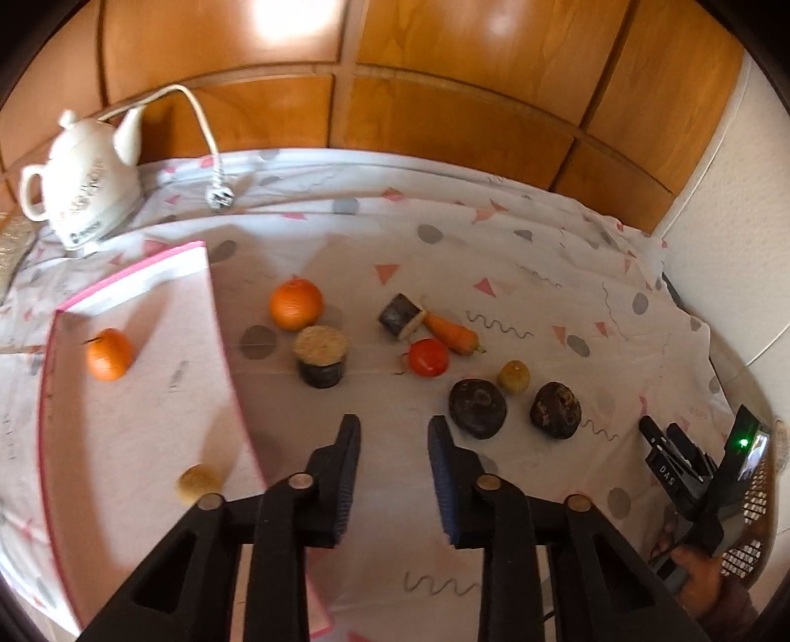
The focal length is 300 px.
[request] distance camera the small tan fruit near [199, 484]
A. 12.7 cm B. 6.9 cm
[reply] A
[request] For this image, determine the depth of the pink-edged tray near [148, 276].
A. 20.4 cm B. 44.2 cm
[reply] A
[request] Which one is more distant from the lens: the tomato near [428, 358] or the patterned tablecloth near [519, 237]?
A. the tomato B. the patterned tablecloth
[reply] B
[request] Does the tomato near [428, 358] measure less than 1 cm from side to side?
A. No B. Yes
[reply] A
[request] Give me the range from the camera to the orange near [296, 303].
A. 20.0 cm B. 9.7 cm
[reply] A
[request] depth from camera for the carrot near [452, 336]
A. 83.0 cm B. 44.1 cm C. 23.4 cm D. 12.4 cm
[reply] C
